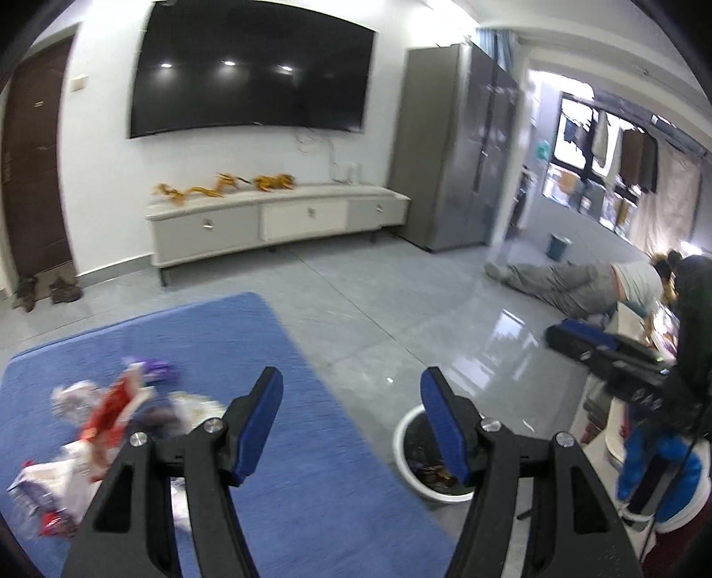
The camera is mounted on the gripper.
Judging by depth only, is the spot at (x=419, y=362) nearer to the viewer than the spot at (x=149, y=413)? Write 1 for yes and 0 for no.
0
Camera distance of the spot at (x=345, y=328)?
Looks like 1176 millimeters.
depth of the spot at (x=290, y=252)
Maybe 1747 millimeters.
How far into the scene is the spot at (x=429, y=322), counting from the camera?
Depth: 1302 millimeters.
